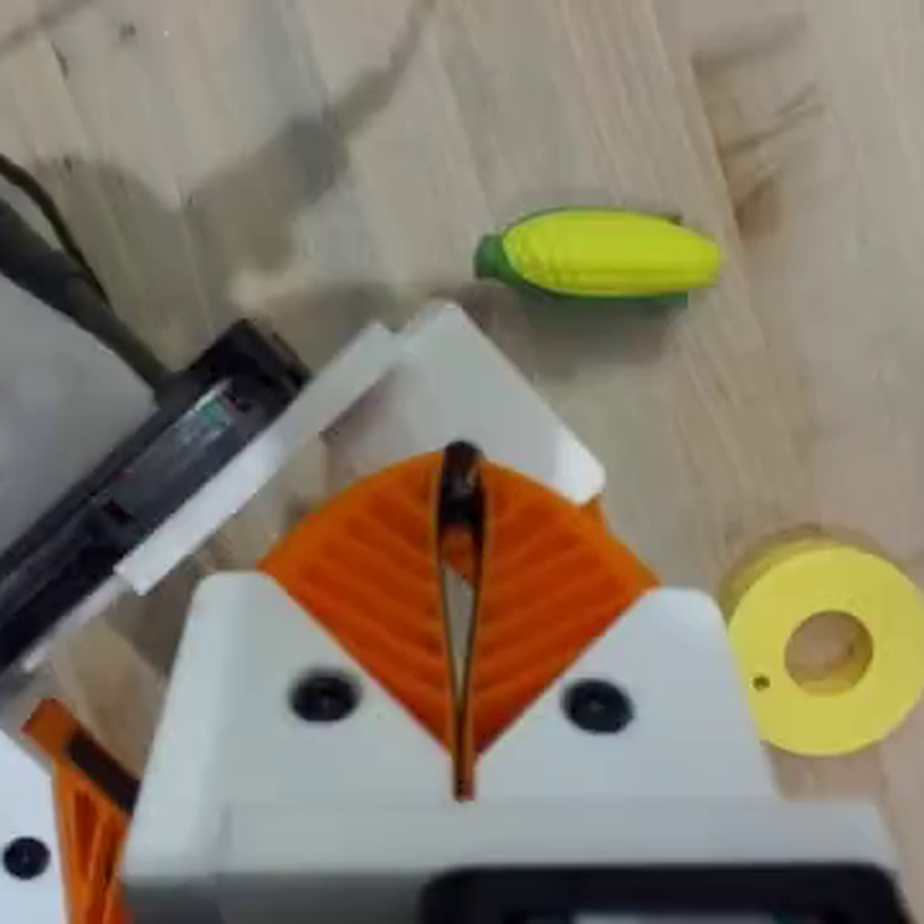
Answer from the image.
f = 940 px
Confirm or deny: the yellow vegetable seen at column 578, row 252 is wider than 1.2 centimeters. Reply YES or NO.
YES
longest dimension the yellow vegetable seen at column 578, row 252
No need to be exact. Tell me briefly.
Probably 9 centimeters.
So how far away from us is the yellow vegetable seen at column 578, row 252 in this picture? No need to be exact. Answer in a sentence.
The yellow vegetable seen at column 578, row 252 sits about 34 centimeters away.
